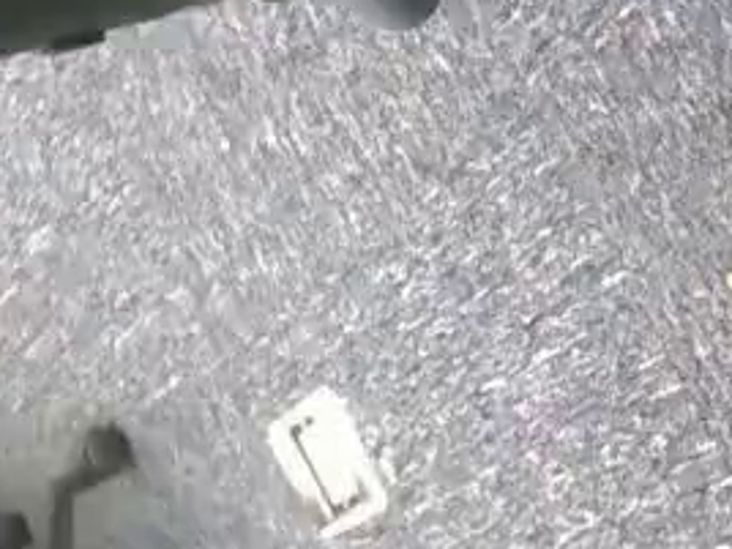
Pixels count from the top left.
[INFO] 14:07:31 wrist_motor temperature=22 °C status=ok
<question>Does the camera see pixel [143, 323] at a greater distance than the grey carpet near [514, 260]? (yes/no)</question>
<answer>yes</answer>
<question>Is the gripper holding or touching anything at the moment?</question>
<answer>Nothing that can be seen</answer>
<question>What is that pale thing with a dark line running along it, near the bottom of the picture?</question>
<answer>It's a small, flat, whitish rectangular object with a dark bracket-like line on it, but it's too blurry to say exactly what it is.</answer>
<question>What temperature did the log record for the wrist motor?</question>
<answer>22 °C</answer>
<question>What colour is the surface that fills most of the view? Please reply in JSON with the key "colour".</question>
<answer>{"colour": "grey"}</answer>
